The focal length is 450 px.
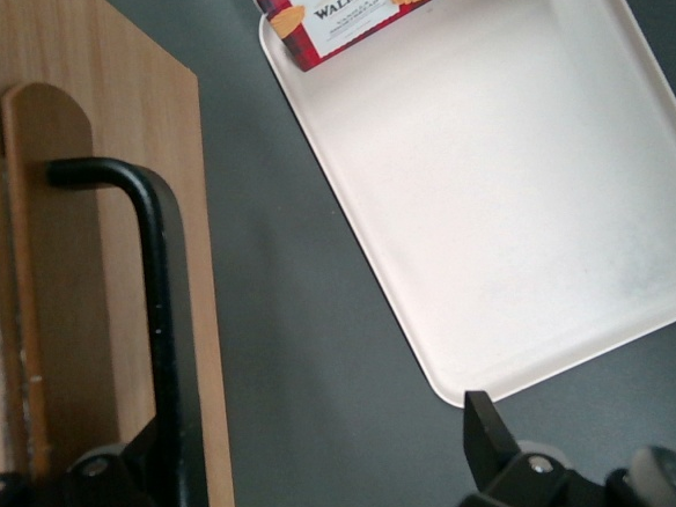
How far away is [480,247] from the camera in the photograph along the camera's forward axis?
365mm

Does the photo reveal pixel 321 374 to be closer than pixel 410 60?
No

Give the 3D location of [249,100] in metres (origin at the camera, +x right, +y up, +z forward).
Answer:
(-0.077, 0.134, 0.388)

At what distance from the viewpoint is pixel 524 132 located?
0.354m

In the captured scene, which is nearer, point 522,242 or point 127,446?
point 127,446

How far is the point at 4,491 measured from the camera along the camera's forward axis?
93 mm

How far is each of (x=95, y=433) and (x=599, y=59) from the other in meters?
0.406

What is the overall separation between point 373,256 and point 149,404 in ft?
0.784

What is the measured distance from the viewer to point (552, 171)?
353mm

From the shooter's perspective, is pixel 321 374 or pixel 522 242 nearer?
pixel 522 242

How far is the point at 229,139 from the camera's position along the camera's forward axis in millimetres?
393

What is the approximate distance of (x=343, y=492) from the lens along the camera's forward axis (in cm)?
39.7

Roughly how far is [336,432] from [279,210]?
0.202m

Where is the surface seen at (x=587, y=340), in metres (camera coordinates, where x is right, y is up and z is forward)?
(0.205, -0.072, 0.357)

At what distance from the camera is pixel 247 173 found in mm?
393

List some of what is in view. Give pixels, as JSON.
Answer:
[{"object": "black wire handle", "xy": [154, 303]}]

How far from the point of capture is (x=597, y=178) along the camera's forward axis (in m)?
0.348

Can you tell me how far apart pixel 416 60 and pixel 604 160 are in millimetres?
173
